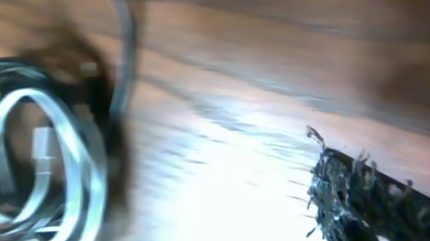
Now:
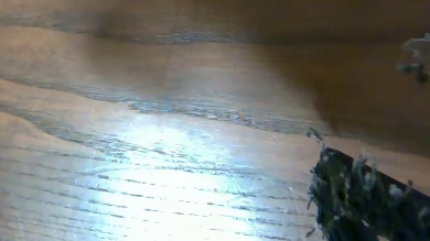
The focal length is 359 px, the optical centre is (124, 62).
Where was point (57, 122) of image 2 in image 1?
[210, 106]
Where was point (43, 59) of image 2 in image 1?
[209, 41]
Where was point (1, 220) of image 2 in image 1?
[138, 190]
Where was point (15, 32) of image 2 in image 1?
[183, 10]
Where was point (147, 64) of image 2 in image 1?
[334, 59]
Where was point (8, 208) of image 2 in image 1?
[146, 180]
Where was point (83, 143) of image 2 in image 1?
[240, 132]
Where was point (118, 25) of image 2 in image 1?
[305, 14]
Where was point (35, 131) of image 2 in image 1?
[189, 111]
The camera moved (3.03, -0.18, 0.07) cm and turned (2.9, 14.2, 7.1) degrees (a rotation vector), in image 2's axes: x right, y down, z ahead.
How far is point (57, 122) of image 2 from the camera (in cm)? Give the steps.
In image 1: (210, 106)
Lens distortion: small
Corrected for the turn = (210, 106) rotated by (-2.9, -14.2, -7.1) degrees = (126, 118)
Shift in x = 126 - 57 = 69 px
Pixels from centre = 126 - 124 = 2 px
Depth = (focal length * move right - pixels from centre * move ahead) / shift = (359 * 3.03 - 2 * 0.07) / 69 = (1087.77 - 0.14) / 69 = 1087.63 / 69 = 15.8 cm
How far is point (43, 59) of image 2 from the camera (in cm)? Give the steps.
In image 1: (209, 41)
Lens distortion: small
Corrected for the turn = (209, 41) rotated by (-2.9, -14.2, -7.1) degrees = (117, 55)
Shift in x = 117 - 43 = 74 px
Pixels from centre = 117 - 124 = -7 px
Depth = (focal length * move right - pixels from centre * move ahead) / shift = (359 * 3.03 - (-7) * 0.07) / 74 = (1087.77 - (-0.49)) / 74 = 1088.26 / 74 = 14.7 cm
